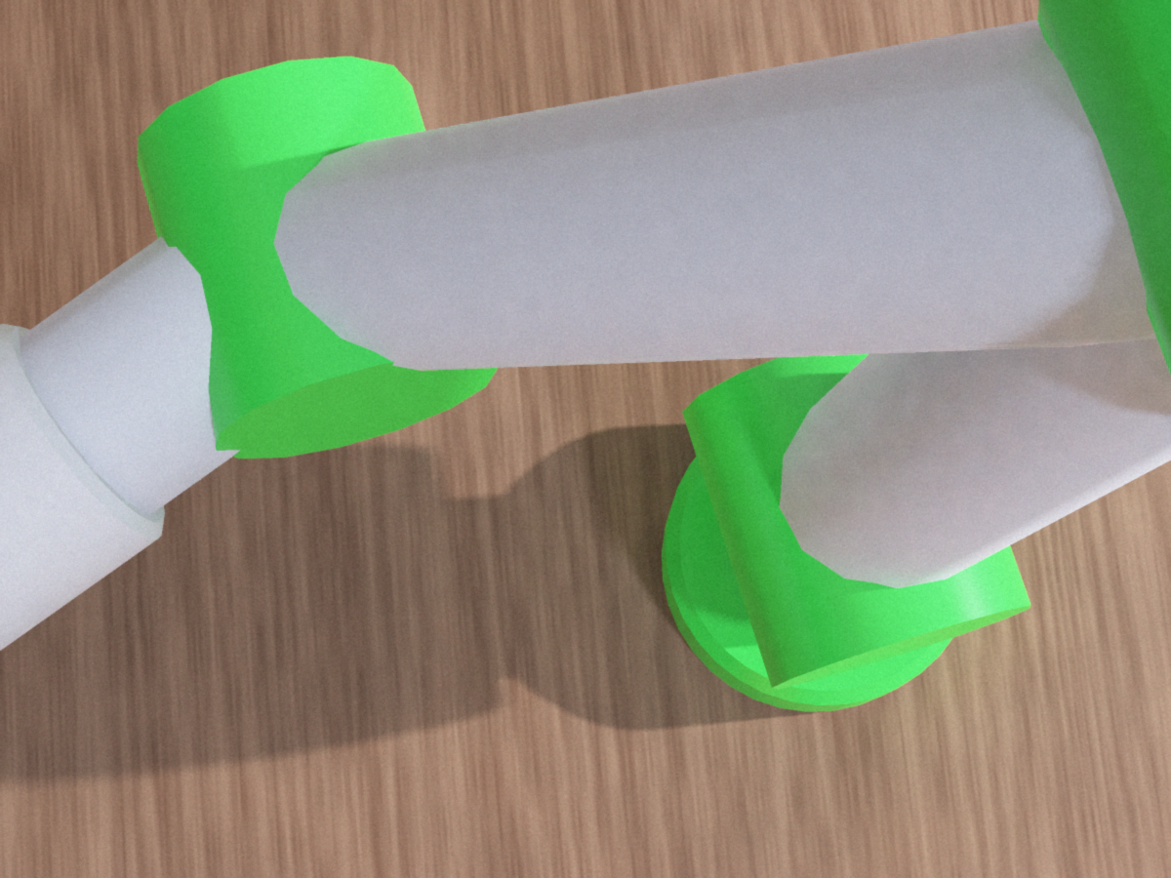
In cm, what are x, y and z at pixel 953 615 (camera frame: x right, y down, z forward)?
(9.1, 4.4, 49.4)

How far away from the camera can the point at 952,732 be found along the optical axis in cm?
62.2

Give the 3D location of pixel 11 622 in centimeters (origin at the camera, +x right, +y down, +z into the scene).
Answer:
(-14.1, 4.5, 49.0)

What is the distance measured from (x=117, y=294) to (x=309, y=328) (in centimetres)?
5.4

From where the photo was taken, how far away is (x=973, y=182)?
1.043ft

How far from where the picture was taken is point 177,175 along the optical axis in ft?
1.570

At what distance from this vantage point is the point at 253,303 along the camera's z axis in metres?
0.465

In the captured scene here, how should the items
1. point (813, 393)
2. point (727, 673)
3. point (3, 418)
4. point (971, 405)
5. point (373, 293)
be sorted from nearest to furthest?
point (971, 405), point (373, 293), point (3, 418), point (813, 393), point (727, 673)

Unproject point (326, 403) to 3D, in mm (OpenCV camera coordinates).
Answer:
(-62, -9, 479)

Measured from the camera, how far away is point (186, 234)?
0.478 meters

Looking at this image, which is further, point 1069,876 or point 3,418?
point 1069,876

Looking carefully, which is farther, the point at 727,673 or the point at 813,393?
the point at 727,673

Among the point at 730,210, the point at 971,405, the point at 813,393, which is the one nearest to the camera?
the point at 730,210

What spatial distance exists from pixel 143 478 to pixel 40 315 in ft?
0.603

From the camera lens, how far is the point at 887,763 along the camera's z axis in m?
0.620

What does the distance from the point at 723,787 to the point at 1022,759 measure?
9.4 centimetres

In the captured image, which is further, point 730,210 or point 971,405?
point 971,405

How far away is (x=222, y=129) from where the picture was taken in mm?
472

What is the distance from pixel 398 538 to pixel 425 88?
0.500 feet

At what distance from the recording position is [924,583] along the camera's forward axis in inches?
19.50

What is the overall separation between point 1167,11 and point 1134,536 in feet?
1.240

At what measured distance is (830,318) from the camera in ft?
1.161

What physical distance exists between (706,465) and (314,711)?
167 millimetres
